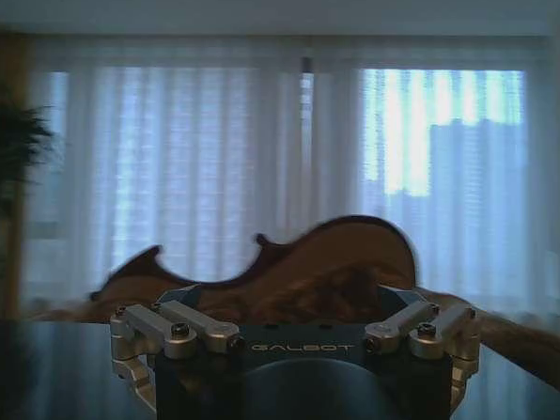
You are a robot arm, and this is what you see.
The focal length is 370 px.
- What's the range from the camera to the point at (241,231) (feet)? A rough figure will do.
- I'd say 8 feet.
- How much distance separates the camera from the point at (468,283) (feet)? A rough figure will do.
- Roughly 8 feet from the viewpoint.
- From where this photo was taken, how far away is the point at (167,222) (feet)? A rough figure will do.
- The camera is 8 feet from the point at (167,222).
- What is the true 3D distance from the point at (521,125) to the point at (167,145) (feet)? A rough figure will do.
- I get 8 feet.
- What's the distance to the point at (521,125) from the camera position (feet)? A rough figure will do.
- I'd say 8 feet.
